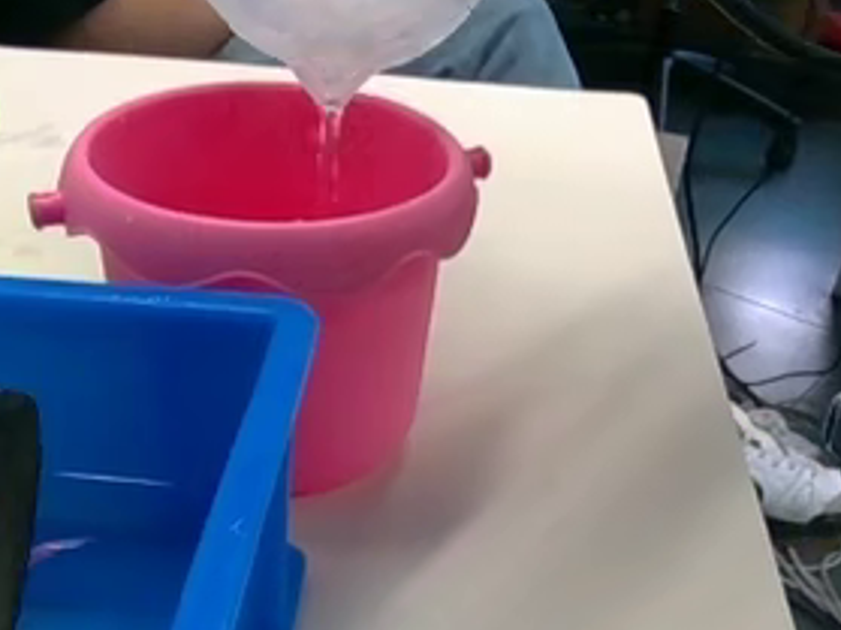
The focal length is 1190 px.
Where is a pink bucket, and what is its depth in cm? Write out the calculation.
Location: (197, 188)
Edges: (170, 95), (424, 357)
Apparent span = √((424 - 170)² + (357 - 95)²) = 365 px
Real span ≈ 11.1 cm
Depth = focal length × real span / apparent span = 1190 × 11.1 / 365 = 36.2 cm
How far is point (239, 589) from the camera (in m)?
0.206
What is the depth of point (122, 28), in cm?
93.8
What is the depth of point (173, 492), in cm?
30.0
